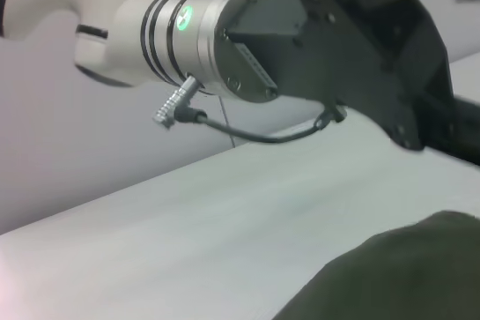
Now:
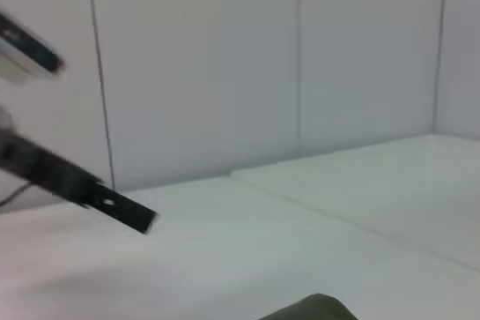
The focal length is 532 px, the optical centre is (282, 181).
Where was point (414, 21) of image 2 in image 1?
out of view
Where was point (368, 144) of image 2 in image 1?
out of view
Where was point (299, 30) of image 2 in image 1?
out of view
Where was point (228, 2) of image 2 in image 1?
out of view
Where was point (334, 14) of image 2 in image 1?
out of view
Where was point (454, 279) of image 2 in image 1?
out of view
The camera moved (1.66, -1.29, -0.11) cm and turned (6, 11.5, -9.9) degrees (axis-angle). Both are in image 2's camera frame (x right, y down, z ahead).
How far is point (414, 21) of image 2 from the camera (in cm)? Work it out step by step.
In image 1: out of view, so can't triangulate
Depth by eye: about 119.4 cm
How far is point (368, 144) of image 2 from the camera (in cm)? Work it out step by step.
In image 1: out of view, so can't triangulate
Depth by eye: about 121.5 cm
